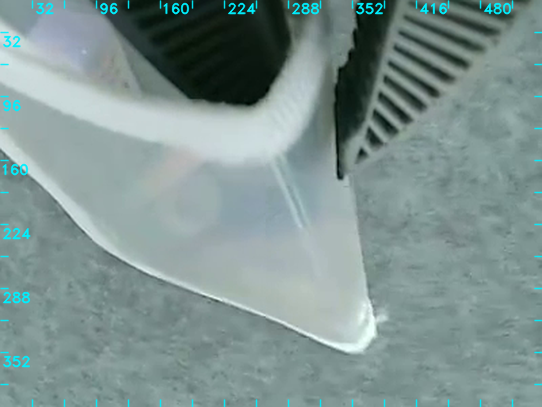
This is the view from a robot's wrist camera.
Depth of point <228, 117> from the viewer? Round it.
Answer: Roughly 11 centimetres.
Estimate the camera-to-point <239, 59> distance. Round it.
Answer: Roughly 10 centimetres.
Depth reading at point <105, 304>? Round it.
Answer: Roughly 31 centimetres.
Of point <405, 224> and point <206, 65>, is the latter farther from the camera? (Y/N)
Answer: N.
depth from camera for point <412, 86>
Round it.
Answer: Roughly 10 centimetres.
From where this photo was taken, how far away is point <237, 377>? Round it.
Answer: Roughly 32 centimetres.
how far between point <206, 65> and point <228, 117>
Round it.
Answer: Roughly 1 centimetre.
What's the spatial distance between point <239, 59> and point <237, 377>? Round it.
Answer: Roughly 25 centimetres.
